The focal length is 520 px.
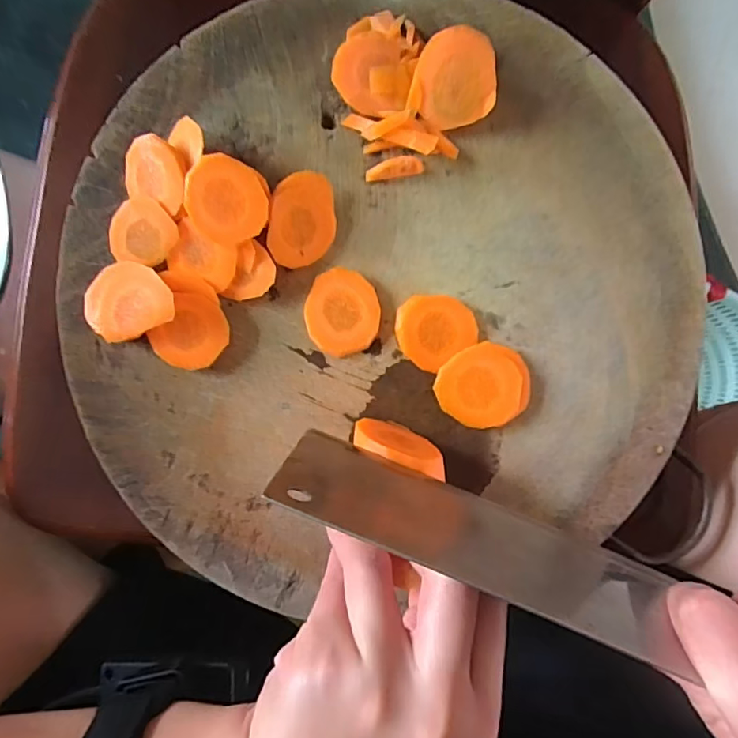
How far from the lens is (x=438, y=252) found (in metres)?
0.282

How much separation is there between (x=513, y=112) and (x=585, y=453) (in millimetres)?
191

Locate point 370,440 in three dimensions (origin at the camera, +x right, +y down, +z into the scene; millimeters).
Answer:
(1, 34, 244)

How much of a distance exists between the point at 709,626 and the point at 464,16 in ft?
0.990

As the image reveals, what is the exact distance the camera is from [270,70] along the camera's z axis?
27.4 cm

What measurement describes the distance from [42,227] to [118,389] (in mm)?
119

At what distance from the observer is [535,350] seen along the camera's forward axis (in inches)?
11.19

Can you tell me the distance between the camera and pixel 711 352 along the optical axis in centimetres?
76.1

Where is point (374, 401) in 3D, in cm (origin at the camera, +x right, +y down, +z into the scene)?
(0.3, 1.7, 27.8)

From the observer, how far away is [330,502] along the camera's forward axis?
17.4 cm

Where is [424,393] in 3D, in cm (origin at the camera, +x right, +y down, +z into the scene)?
(3.0, 1.4, 28.2)

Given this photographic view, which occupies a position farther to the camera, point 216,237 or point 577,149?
point 577,149

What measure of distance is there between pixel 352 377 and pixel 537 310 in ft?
0.356

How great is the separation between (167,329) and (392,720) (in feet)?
0.640

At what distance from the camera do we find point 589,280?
28.5cm

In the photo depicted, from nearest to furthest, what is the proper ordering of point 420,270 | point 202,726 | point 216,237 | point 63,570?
point 202,726 → point 216,237 → point 420,270 → point 63,570

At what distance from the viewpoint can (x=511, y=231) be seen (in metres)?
0.285

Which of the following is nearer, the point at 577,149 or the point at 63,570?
the point at 577,149

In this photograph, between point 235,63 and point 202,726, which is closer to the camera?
point 202,726

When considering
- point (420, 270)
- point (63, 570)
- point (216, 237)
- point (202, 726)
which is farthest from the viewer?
point (63, 570)

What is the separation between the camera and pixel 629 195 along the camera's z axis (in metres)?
0.288

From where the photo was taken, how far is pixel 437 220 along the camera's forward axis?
28.1 cm

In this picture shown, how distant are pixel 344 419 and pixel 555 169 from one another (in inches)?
7.06
